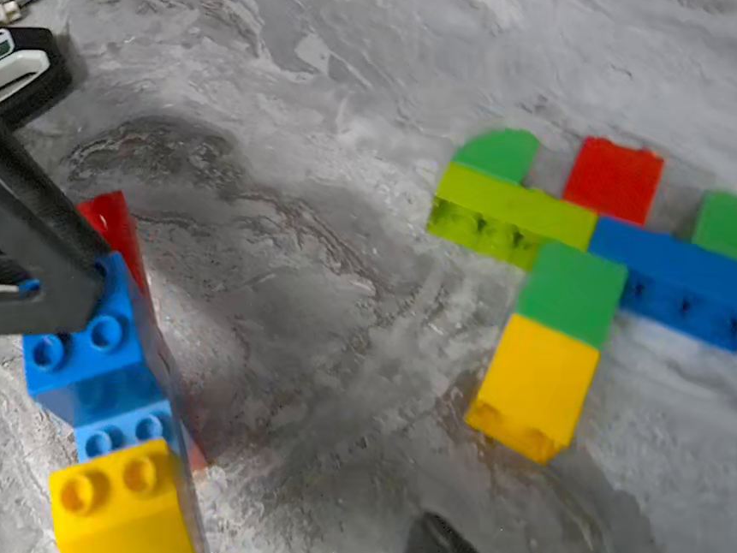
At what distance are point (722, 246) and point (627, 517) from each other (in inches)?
4.22

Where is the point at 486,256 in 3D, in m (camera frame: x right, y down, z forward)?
(0.052, -0.011, 0.316)

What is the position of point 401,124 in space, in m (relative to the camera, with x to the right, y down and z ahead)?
(0.015, -0.083, 0.351)

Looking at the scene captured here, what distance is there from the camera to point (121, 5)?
15.47 inches

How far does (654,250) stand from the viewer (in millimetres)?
285

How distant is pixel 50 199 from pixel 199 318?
0.476 ft

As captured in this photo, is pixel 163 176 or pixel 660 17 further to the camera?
pixel 660 17

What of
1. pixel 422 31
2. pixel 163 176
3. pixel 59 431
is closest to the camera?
pixel 59 431

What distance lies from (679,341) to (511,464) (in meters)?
0.090

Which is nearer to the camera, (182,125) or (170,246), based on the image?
(170,246)

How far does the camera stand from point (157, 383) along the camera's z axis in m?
0.153

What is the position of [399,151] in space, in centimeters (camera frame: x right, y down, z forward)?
(1.3, -6.6, 34.3)

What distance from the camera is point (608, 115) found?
35.9 centimetres

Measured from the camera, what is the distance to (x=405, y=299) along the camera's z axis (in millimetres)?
303

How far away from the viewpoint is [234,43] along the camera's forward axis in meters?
0.377

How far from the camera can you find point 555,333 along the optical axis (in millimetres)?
266

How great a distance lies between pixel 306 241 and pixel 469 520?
0.451ft

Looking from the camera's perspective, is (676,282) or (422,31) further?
(422,31)

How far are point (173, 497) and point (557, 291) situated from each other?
0.618ft

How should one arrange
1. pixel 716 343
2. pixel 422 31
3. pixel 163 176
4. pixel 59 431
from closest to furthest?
1. pixel 59 431
2. pixel 716 343
3. pixel 163 176
4. pixel 422 31

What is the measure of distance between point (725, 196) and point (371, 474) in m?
0.184

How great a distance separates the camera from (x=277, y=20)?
38.8 cm

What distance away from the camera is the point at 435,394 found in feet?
0.933
